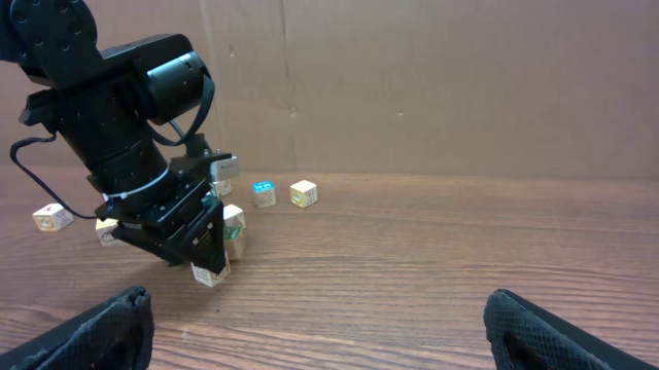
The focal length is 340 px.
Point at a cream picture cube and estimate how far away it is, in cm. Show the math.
Position in the image: (54, 217)
Endpoints: (45, 206), (60, 229)
Apparent size = sqrt((60 - 45)^2 + (229 - 206)^2) = 27 px
True size ≈ 4.0 cm
Distance = focal length * true size / apparent size = 340 * 4.0 / 27 = 50.4 cm
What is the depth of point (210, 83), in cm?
31.0
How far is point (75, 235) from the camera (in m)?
0.475
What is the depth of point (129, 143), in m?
0.272
